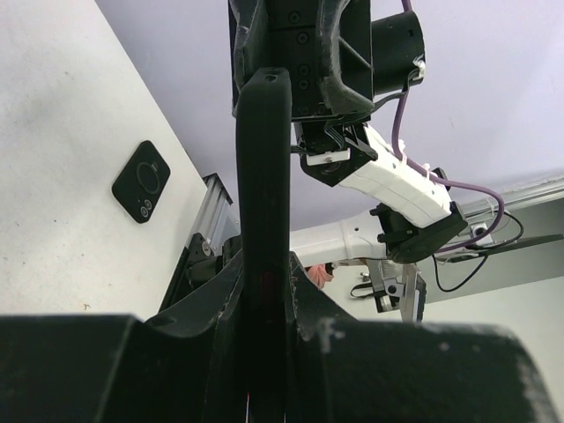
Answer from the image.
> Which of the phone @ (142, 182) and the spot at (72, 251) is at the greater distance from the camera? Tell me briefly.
I'd go with the phone @ (142, 182).
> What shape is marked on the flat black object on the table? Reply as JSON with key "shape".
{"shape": "ring"}
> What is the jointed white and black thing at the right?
a robot arm
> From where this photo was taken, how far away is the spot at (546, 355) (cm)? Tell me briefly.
I'd estimate 197.9 centimetres.
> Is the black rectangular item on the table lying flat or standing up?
lying flat
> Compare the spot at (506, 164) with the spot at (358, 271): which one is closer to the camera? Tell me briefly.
The spot at (506, 164), I think.
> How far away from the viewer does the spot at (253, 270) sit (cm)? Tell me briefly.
It's 9.5 centimetres away.
